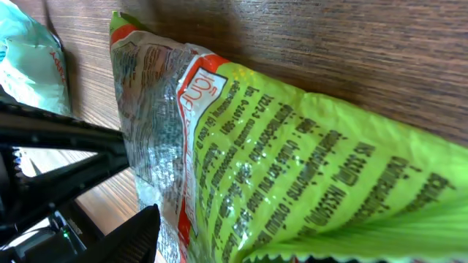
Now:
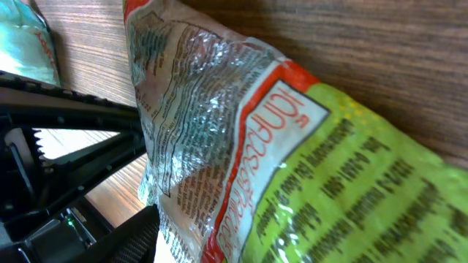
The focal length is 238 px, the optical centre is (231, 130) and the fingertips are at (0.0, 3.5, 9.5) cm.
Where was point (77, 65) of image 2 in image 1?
[88, 84]
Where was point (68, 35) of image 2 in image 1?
[82, 56]
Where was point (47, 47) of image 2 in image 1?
[60, 65]
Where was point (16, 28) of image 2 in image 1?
[32, 47]
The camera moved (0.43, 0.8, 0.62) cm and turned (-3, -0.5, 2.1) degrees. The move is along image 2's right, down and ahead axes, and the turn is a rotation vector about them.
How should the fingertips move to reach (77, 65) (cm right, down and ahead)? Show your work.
Match in image 1: (88, 84)
Lens distortion: small
With the camera's turn undone = (88, 84) rotated by (3, 0.5, -2.1) degrees = (87, 77)
Parallax in y = 77 − 65 = 12 px
Pixels from centre = 77 − 130 = -53 px
Depth = (focal length × move down − pixels from centre × move ahead) ÷ parallax = (238 × 0.8 − (-53) × 0.62) ÷ 12 = (190.4 − (-32.86)) ÷ 12 = 223.26 ÷ 12 = 18.6 cm
Right of the camera ≈ -12.2 cm
Down from the camera ≈ -5.2 cm
Offset = (right, down, depth) − fingertips = (-12.2, -5.2, 18.6) − (0.0, 3.5, 9.5) = (-12.2, -8.7, 9.1) cm
Would closing now pinch that exact spot? no
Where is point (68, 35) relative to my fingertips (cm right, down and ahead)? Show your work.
Match in image 1: (82, 56)
Lens distortion: small
With the camera's turn undone = (82, 56) rotated by (3, 0.5, -2.1) degrees = (79, 48)
Parallax in y = 48 − 35 = 13 px
Pixels from centre = 48 − 130 = -82 px
Depth = (focal length × move down − pixels from centre × move ahead) ÷ parallax = (238 × 0.8 − (-82) × 0.62) ÷ 13 = (190.4 − (-50.84)) ÷ 13 = 241.24 ÷ 13 = 18.6 cm
Right of the camera ≈ -13.0 cm
Down from the camera ≈ -7.5 cm
Offset = (right, down, depth) − fingertips = (-13.0, -7.5, 18.6) − (0.0, 3.5, 9.5) = (-13.0, -11.0, 9.1) cm
Would closing now pinch that exact spot? no
